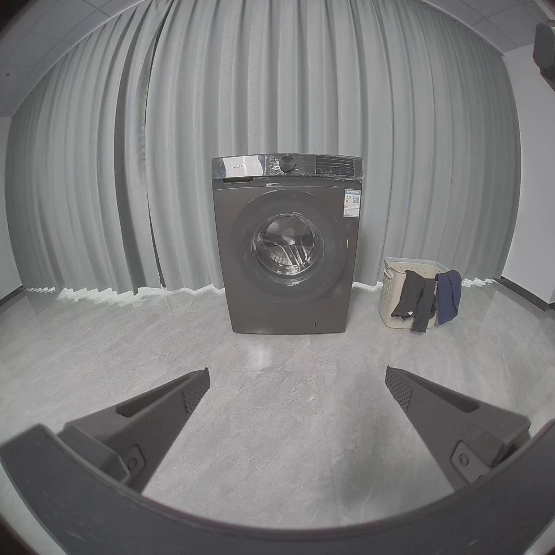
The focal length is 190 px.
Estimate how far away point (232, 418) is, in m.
0.539
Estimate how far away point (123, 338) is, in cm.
83.1
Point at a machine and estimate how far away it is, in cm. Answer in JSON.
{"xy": [287, 213], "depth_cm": 68.8}
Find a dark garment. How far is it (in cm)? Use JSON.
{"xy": [417, 299], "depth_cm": 81.2}
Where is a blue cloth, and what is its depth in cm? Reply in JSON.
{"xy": [449, 292], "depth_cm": 79.1}
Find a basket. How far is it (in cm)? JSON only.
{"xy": [391, 274], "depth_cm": 92.7}
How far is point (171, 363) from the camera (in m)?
0.731
